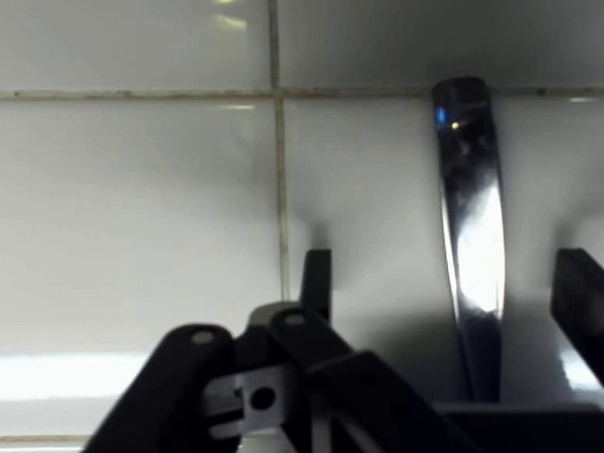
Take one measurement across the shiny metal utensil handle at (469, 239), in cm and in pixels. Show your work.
Physical size ~ 1.6 cm
Endpoints: (445, 242), (503, 237)
Size in the image = sqrt((503 - 445)**2 + (242 - 237)**2) = 58 px
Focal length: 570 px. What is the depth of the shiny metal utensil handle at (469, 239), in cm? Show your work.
Depth = focal length * physical size / size in the image = 570 * 1.6 / 58 = 15.7 cm
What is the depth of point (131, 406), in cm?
9.5
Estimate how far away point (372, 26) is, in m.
0.15
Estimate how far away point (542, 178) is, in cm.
16.1
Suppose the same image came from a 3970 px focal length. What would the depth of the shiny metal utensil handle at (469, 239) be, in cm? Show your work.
Depth = focal length * physical size / size in the image = 3970 * 1.6 / 58 = 109.5 cm
